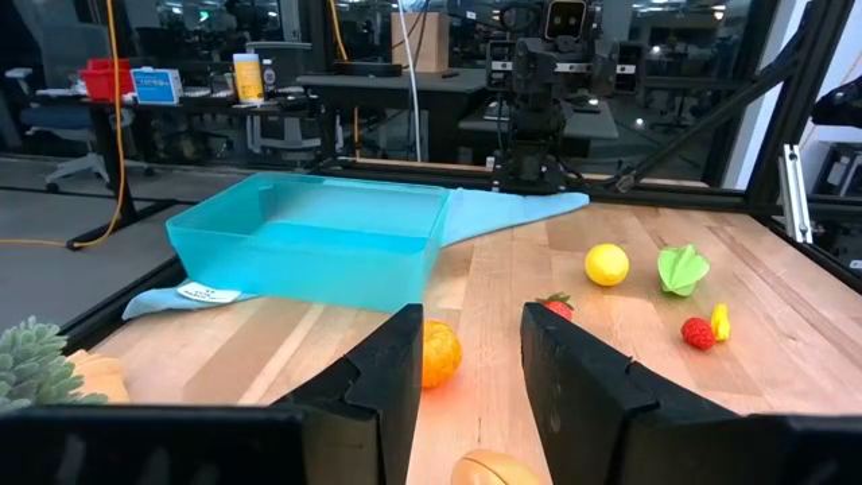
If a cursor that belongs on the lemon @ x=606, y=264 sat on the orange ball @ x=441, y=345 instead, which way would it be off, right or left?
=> left
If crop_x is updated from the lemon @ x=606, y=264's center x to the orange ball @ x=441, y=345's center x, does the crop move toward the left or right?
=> left
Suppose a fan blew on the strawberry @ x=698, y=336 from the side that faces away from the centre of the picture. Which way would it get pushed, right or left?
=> left
